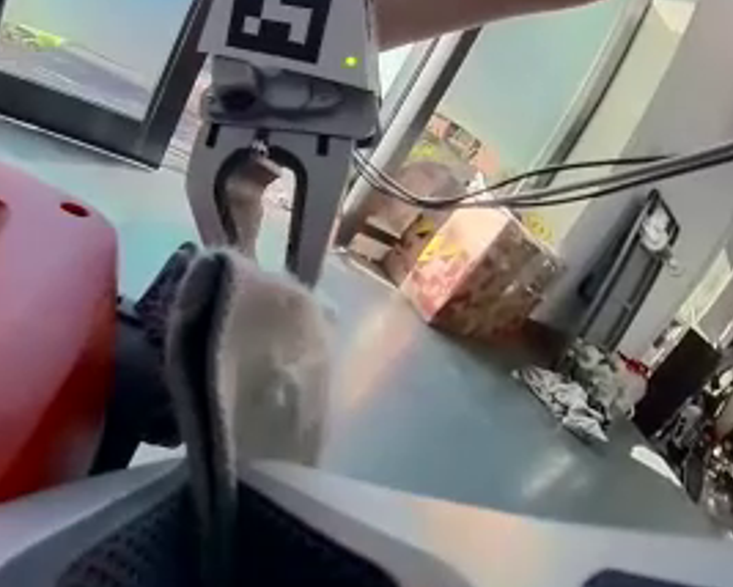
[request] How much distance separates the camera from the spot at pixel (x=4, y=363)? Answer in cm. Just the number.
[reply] 5.7
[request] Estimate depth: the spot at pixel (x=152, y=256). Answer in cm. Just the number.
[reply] 88.0
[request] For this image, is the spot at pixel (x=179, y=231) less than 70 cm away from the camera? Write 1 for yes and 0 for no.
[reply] 0
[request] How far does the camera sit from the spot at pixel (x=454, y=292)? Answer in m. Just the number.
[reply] 1.636
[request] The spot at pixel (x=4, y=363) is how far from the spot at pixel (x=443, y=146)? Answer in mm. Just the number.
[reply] 1960
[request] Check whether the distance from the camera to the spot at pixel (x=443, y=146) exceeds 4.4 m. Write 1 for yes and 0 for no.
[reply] 0
